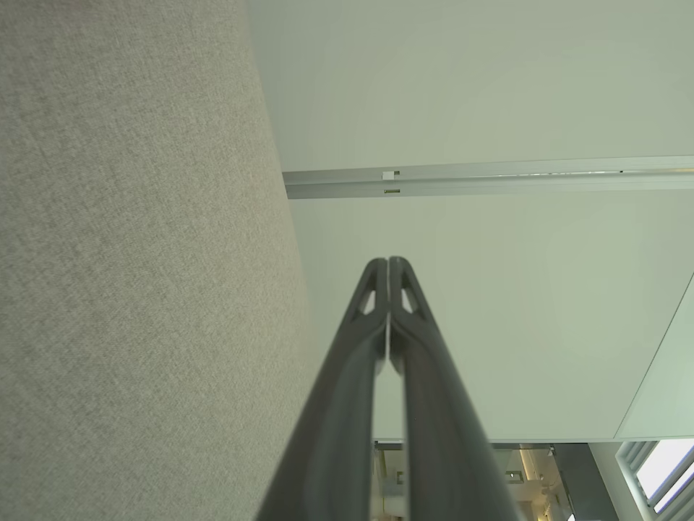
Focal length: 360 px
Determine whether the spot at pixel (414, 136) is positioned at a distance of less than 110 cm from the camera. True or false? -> true
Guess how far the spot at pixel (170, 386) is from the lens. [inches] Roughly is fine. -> 9 in
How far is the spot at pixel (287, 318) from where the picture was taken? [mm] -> 424 mm
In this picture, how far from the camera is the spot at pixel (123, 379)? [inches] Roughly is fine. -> 7 in
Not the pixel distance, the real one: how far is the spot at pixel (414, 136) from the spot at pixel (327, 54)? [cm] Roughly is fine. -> 22 cm
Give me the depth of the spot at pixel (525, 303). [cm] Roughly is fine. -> 89 cm
